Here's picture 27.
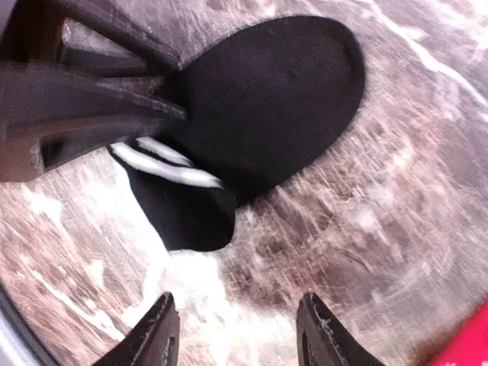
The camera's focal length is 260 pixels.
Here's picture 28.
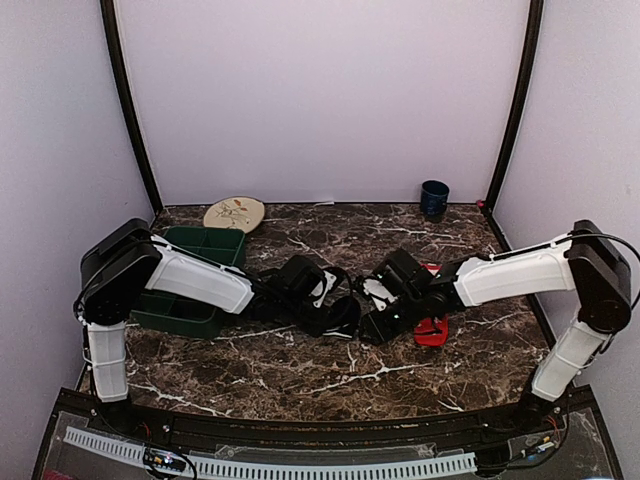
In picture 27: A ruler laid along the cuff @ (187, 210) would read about 5.9 centimetres.
